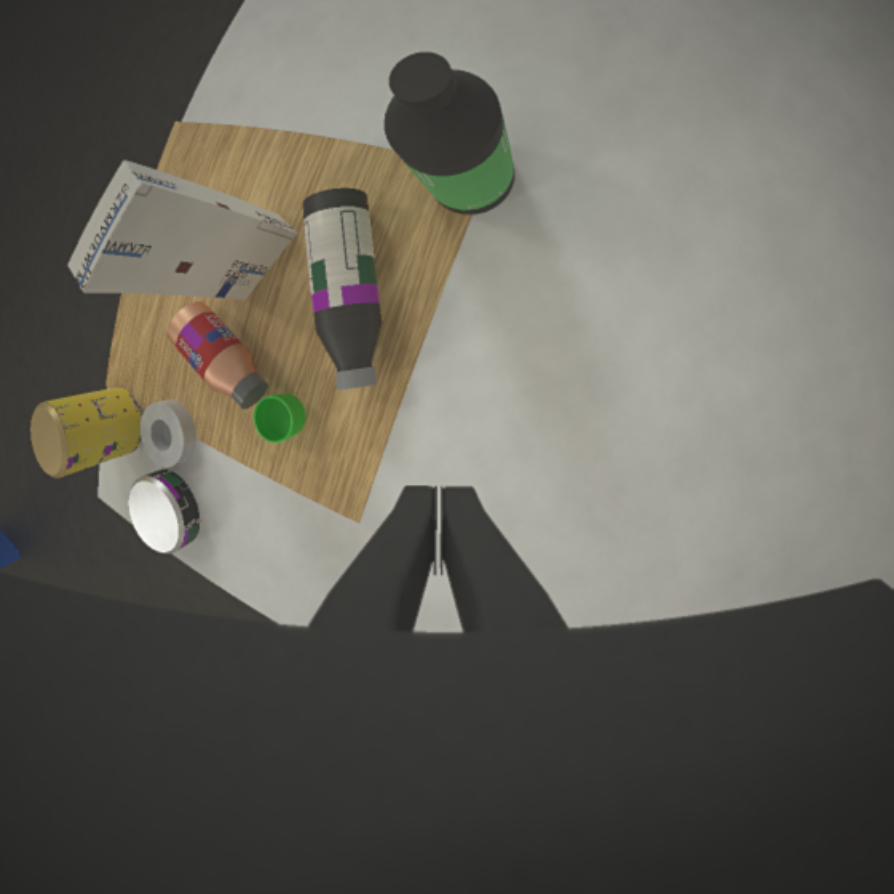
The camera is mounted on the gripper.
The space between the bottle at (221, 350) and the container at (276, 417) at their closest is 0.006 meters.
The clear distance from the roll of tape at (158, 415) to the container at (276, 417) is 0.092 meters.
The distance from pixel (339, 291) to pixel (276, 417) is 0.137 meters.
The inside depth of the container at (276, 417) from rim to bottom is 0.021 meters.
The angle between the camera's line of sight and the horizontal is 72 degrees.
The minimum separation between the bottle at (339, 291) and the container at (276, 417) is 0.048 meters.
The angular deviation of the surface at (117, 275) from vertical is 0 degrees.
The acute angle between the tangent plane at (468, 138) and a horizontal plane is 56 degrees.
